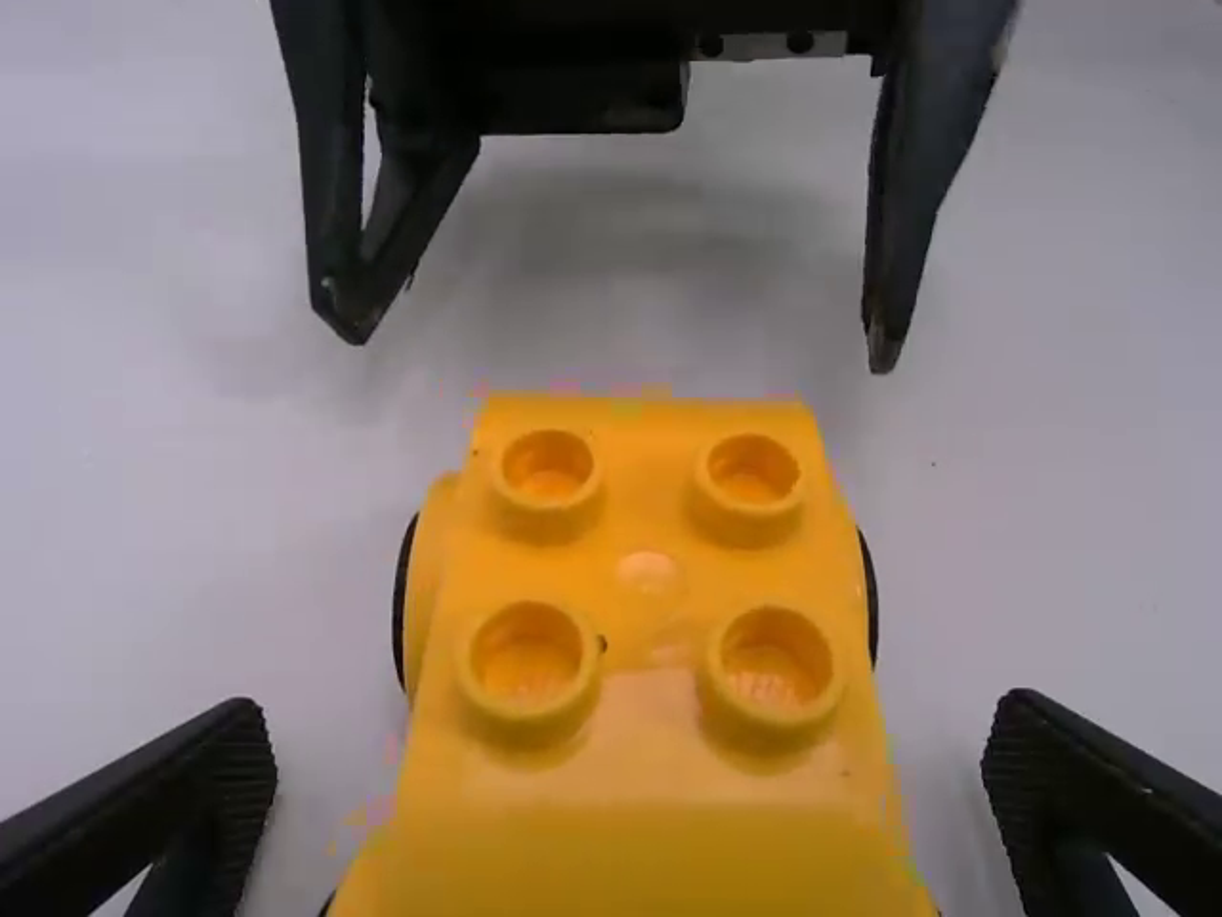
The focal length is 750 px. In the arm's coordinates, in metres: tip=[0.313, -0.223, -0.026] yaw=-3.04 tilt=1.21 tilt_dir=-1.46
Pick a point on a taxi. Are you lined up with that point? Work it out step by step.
Taxi: pixel (640, 574)
Spot straight below the gripper: (631, 736)
Offset right in the image ~ 0.002 m
Offset up in the image ~ 0.005 m
Image right, in the arm's axes = (cos(yaw), sin(yaw)) = (cos(-3.04), sin(-3.04)) = (-0.995, -0.101)
Image up, in the arm's axes = (-sin(yaw), cos(yaw)) = (0.101, -0.995)
Move = offset right * image right + offset up * image up = 0.002 * (-0.995, -0.101) + 0.005 * (0.101, -0.995) = (-0.001, -0.005) m
New position = tip + move = (0.313, -0.223) + (-0.001, -0.005) = (0.312, -0.228) m
Length of the move = sqrt((-0.001)**2 + (-0.005)**2) = 0.005 m
Lined up (within 0.02 m)? 0.005 < 0.02, so yes
